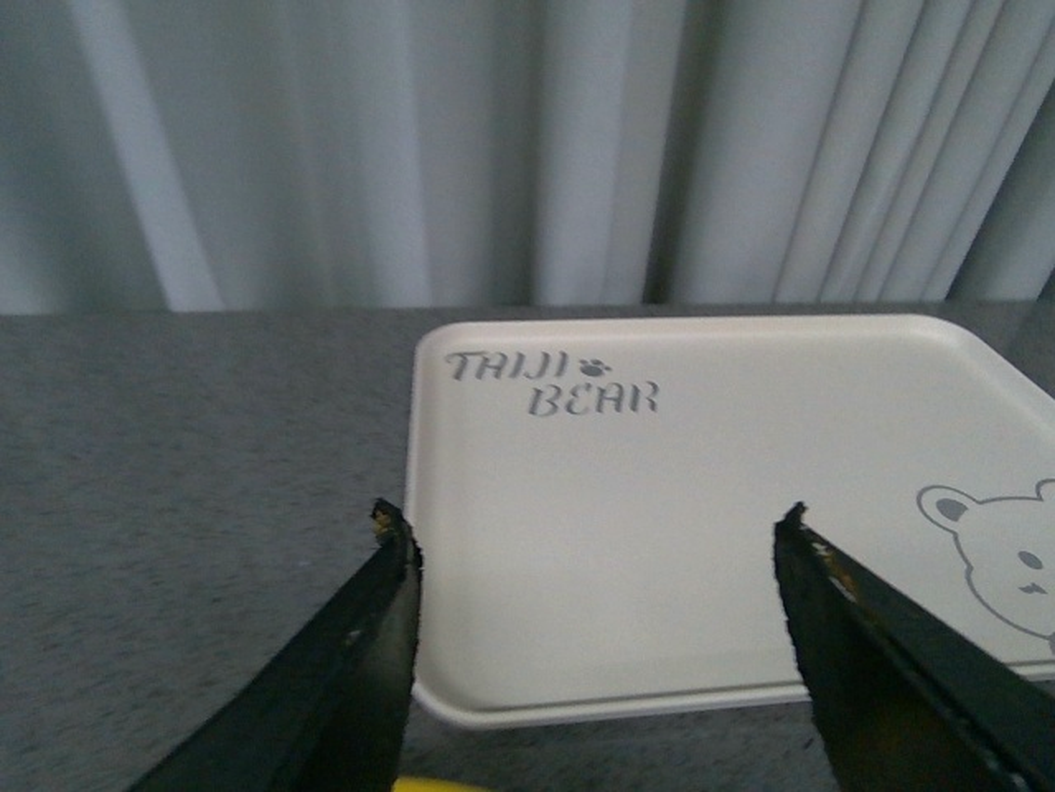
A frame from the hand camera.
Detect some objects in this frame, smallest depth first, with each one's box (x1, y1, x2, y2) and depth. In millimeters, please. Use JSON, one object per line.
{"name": "white plastic tray", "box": [407, 315, 1055, 728], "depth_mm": 325}
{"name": "gray curtain", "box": [0, 0, 1055, 314], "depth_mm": 399}

